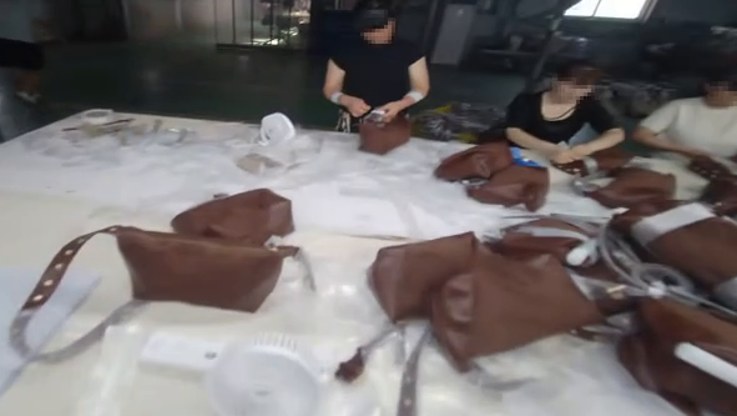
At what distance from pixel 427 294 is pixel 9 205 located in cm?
116.0

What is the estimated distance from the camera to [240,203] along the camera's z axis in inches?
42.11

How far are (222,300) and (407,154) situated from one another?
1.092m

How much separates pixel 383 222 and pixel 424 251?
0.873 feet

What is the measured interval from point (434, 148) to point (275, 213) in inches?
41.97

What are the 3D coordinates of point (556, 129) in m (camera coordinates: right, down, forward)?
(0.928, -0.529, 2.023)

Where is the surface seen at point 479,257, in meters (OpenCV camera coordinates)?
(0.252, 0.142, 1.032)

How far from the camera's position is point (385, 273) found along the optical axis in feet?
3.092

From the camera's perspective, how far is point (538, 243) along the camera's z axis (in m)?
1.040

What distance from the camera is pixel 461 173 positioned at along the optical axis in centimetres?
147.3

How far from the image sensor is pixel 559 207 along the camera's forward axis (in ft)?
4.715

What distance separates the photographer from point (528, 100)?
2.140 m

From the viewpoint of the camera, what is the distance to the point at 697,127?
2.170m

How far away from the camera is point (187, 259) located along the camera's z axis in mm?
801

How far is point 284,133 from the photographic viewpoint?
4.901ft

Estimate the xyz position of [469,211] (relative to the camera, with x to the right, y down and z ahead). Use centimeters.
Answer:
(31.0, 0.5, 133.4)
